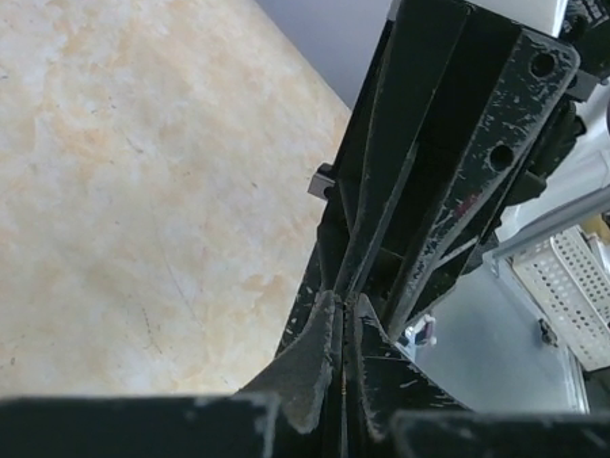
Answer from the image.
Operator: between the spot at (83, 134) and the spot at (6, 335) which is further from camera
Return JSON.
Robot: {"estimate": "spot at (83, 134)"}
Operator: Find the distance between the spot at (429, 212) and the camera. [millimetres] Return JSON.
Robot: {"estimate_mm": 172}
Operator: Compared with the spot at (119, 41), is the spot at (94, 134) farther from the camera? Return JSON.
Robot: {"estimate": false}
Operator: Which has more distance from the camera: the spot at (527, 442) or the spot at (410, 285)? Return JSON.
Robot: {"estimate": "spot at (410, 285)"}
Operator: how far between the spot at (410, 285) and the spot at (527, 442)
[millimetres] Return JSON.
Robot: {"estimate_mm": 132}
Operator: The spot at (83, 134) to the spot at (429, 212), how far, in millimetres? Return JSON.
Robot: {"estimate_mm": 302}
